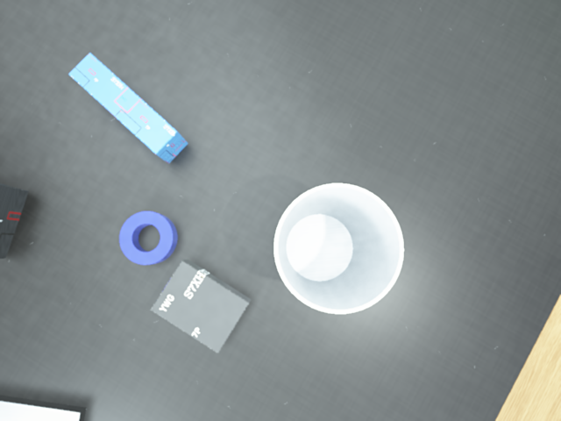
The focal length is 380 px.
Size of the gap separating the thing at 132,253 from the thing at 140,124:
2.4 inches
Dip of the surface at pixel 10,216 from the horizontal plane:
90 deg
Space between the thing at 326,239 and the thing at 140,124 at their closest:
6.0 inches
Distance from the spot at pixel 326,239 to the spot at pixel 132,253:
8.6 inches
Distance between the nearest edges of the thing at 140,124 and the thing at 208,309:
4.5 inches
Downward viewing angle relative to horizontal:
84 deg
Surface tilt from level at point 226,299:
0 deg
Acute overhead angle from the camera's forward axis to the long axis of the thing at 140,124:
47 deg
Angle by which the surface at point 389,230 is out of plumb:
0 deg
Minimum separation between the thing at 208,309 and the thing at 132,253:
0.8 inches
